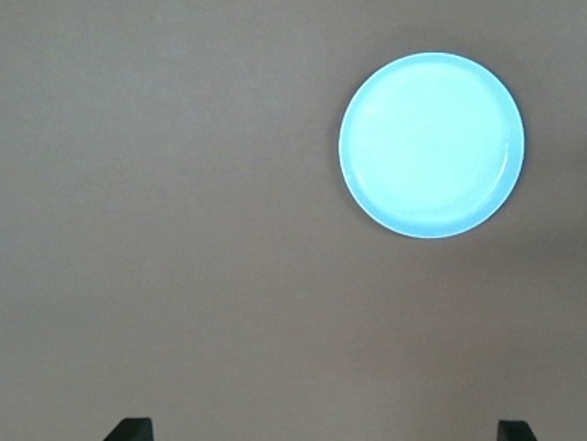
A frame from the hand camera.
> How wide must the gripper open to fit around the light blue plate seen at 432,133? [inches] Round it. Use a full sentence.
The real width of the light blue plate seen at 432,133 is roughly 7 inches.
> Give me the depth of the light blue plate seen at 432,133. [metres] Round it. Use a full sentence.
The range from the camera to the light blue plate seen at 432,133 is 0.60 metres.
